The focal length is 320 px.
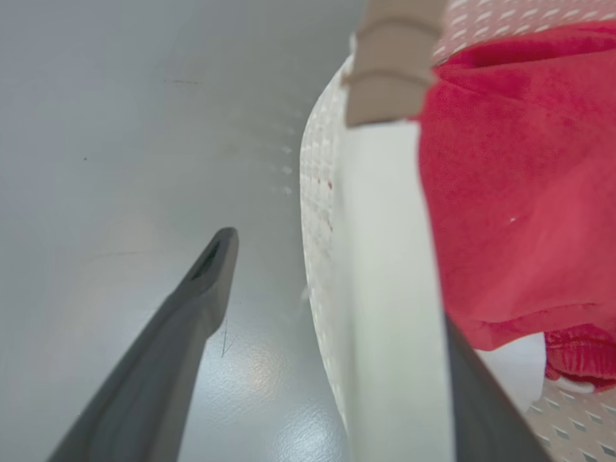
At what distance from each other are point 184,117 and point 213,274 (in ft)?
0.398

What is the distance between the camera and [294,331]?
22.0 centimetres

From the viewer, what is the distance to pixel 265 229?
19.9 cm

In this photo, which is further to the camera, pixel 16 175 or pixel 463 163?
pixel 16 175

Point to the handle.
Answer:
(389, 290)

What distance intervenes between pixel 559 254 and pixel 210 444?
0.232 m

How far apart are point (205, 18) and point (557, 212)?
18.7cm

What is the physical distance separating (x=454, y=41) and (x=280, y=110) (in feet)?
0.305

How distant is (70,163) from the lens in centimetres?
16.1

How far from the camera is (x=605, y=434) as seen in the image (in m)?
0.163

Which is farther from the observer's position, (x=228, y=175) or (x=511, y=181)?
(x=228, y=175)

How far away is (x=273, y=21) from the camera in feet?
0.574

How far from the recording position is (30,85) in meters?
0.148

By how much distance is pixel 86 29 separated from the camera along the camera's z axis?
0.150 meters

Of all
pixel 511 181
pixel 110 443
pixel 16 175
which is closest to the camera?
pixel 110 443

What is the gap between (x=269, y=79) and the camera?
0.592 feet

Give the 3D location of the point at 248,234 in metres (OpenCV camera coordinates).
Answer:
(-0.036, 0.002, 0.196)

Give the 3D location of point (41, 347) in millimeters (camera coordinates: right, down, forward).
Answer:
(-153, 68, 176)
